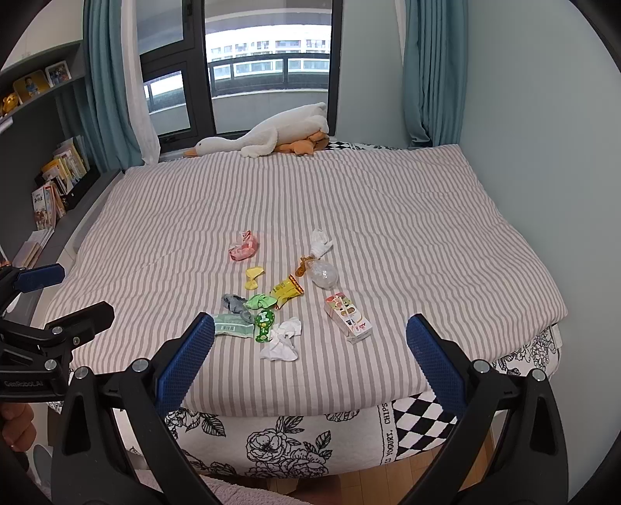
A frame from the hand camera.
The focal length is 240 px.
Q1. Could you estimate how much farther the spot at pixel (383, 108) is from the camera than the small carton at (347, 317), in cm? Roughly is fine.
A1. Approx. 67 centimeters.

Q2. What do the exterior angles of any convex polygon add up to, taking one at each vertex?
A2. They always add up to 360 degrees.

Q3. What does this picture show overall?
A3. Black robotic grippers with blue pads reach toward a striped bed scattered with crumpled wrappers, tissues and a small box, with a window and a white plush toy behind.

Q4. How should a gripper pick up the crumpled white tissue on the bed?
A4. Pinch it gently from above.

